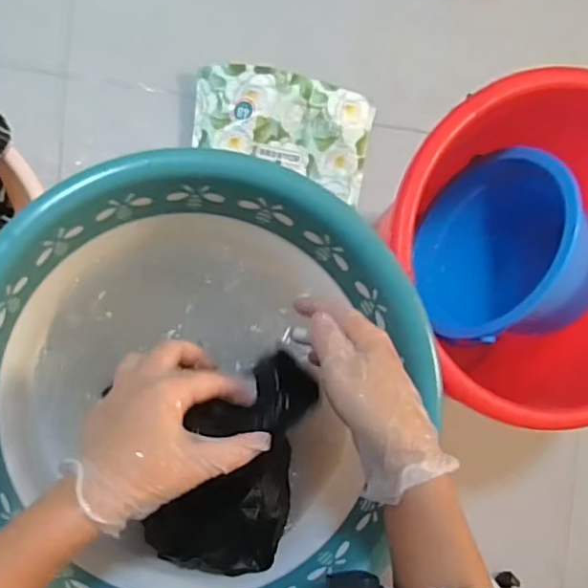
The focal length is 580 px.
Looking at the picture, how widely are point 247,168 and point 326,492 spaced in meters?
0.286

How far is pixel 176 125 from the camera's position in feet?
2.795

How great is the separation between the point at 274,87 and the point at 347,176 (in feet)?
0.502

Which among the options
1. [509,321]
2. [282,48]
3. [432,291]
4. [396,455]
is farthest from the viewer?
[282,48]

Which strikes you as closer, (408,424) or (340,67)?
(408,424)

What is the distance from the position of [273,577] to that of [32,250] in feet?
1.067

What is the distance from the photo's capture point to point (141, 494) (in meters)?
0.328

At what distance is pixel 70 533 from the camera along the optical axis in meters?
0.302

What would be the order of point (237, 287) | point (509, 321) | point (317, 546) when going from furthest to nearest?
point (509, 321), point (237, 287), point (317, 546)

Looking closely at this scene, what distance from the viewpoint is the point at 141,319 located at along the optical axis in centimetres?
53.6

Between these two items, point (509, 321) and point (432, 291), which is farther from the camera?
point (432, 291)

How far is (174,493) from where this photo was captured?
0.344m

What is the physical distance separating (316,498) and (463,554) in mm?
205

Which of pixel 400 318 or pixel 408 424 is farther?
pixel 400 318

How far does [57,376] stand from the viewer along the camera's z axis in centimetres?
50.5

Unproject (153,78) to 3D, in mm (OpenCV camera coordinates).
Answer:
(-212, -296, 922)

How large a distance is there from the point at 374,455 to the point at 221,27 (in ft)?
2.533

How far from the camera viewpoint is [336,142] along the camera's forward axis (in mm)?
893

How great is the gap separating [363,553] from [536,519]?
656mm

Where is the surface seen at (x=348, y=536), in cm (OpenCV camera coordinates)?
(4.5, 20.4, 46.0)

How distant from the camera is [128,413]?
0.351m

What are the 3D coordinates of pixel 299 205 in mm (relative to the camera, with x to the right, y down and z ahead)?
(1, -61, 481)

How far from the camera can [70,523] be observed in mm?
304
